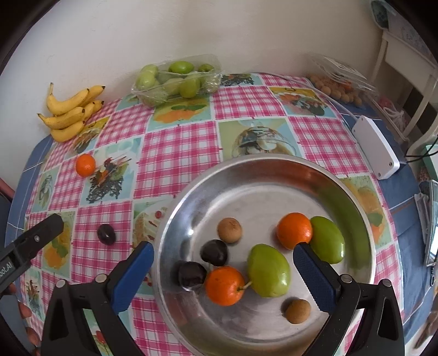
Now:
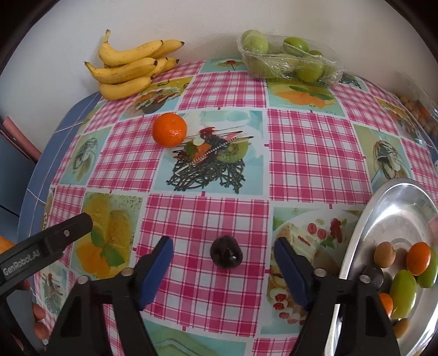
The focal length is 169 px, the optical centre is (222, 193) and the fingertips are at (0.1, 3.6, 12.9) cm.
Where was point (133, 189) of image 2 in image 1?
[71, 207]
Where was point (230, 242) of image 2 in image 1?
[104, 226]
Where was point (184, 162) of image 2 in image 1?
[95, 184]
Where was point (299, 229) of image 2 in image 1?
[149, 216]
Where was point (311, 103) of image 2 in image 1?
[180, 118]
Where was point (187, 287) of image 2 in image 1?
[94, 261]
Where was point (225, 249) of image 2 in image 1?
[101, 230]
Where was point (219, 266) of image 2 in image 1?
[106, 244]
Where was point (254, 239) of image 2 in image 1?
[124, 226]
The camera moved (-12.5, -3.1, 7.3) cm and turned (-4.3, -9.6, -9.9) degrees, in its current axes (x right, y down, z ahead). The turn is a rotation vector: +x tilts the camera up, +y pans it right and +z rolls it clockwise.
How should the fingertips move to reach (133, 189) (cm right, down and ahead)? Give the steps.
In image 1: (71, 207)
Lens distortion: too large to triangulate
Depth by eye ≈ 17.4 cm
Right of the camera ≈ -10.2 cm
Down from the camera ≈ -0.4 cm
From the fingertips = (right, down, depth) - fingertips = (-10.2, -0.4, 17.4) - (0.1, 3.6, 12.9) = (-10.3, -4.0, 4.5) cm
Is that point where the fingertips would close? no
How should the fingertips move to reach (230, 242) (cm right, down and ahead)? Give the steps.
In image 1: (104, 226)
Lens distortion: too large to triangulate
Depth by eye ≈ 12.0 cm
Right of the camera ≈ 0.7 cm
Down from the camera ≈ 3.6 cm
From the fingertips = (right, down, depth) - fingertips = (0.7, 3.6, 12.0) - (0.1, 3.6, 12.9) = (0.6, 0.0, -0.9) cm
Is that point where the fingertips would close? yes
